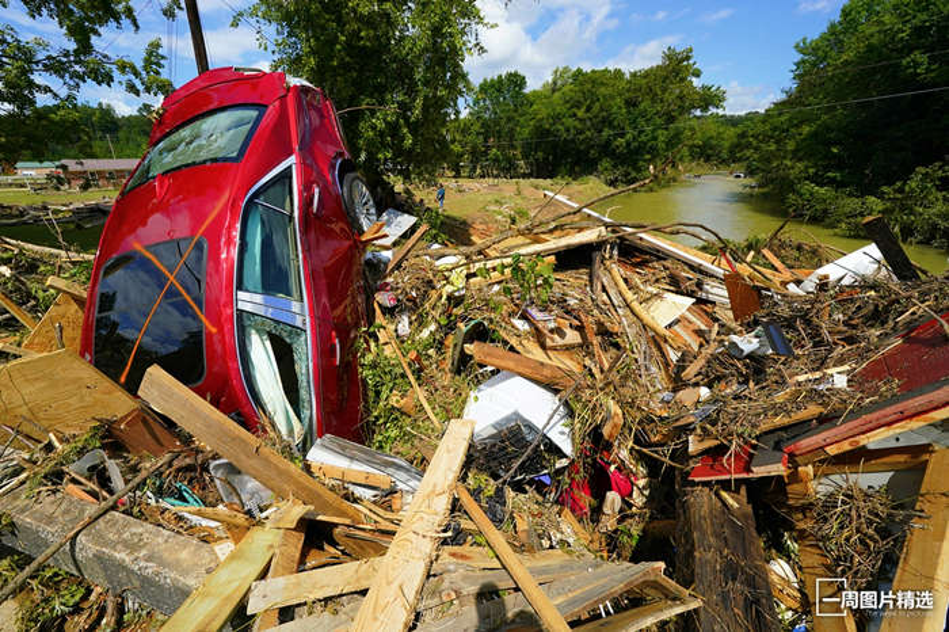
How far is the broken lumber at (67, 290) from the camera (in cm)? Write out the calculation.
Edges: (47, 278), (87, 297)
Physical span ≈ 35.6 cm
Span in pixels = √((87 − 47)² + (297 − 278)²) = 44 px
Focal length ≈ 380 px
Distance from the camera = focal length × physical span ÷ span in pixels = 380 × 35.6 ÷ 44 = 307.5 cm
